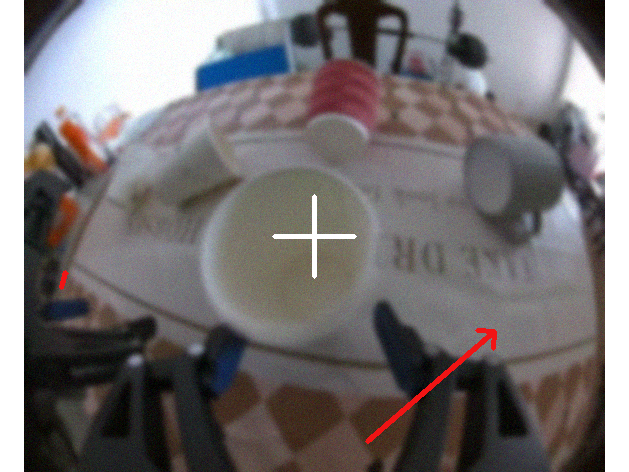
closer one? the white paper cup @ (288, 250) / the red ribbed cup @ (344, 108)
Closer: the white paper cup

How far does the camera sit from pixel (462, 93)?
It's 30.1 cm away.

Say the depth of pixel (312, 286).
15.6 cm or so.

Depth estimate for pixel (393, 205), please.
19.4 cm.

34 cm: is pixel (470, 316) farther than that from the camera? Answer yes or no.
No

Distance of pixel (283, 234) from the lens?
Approximately 13.3 cm.

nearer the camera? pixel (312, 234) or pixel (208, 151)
pixel (312, 234)

